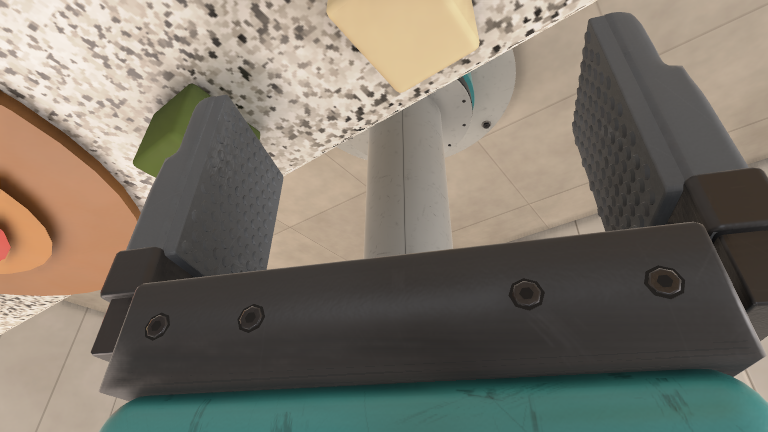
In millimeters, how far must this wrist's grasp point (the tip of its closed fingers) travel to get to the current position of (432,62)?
57

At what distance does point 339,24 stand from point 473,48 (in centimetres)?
5.2

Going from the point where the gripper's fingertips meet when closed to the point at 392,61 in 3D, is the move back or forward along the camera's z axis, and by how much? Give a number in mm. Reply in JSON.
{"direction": "forward", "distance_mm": 46}

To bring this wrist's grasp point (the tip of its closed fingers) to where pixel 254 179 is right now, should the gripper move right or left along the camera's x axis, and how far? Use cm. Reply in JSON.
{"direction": "left", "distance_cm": 4.5}

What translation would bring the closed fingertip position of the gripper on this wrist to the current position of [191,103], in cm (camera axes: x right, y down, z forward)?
(-10.6, -2.8, 9.6)

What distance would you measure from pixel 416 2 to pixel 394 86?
0.038m

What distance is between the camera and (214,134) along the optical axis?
114 millimetres

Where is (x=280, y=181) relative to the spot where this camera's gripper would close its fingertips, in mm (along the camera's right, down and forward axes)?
(-42, 19, 21)

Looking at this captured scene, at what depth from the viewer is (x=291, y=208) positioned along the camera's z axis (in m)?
1.576

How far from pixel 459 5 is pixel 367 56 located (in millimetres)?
39

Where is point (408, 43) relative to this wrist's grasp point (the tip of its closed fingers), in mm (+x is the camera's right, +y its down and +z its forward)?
(3, -36, 39)

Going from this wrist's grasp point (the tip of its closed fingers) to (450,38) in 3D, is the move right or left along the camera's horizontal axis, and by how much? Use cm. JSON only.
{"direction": "right", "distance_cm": 1.9}

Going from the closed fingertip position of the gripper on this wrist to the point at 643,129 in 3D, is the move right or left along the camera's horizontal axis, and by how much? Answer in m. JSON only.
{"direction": "right", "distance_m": 0.042}

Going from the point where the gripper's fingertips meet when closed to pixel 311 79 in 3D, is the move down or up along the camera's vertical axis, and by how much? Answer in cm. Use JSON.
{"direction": "up", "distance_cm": 4.2}

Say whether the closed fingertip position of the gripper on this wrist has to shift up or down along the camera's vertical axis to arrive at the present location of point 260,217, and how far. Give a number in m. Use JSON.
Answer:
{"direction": "down", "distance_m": 0.031}

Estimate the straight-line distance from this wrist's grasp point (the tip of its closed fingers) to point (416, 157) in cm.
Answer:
73.0

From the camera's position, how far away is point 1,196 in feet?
0.956

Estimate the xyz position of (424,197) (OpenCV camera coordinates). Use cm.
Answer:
(7.5, -3.4, 80.0)

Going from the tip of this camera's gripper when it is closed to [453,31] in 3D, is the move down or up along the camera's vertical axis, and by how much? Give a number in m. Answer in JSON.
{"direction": "up", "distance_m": 0.038}

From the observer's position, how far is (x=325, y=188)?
58.14 inches
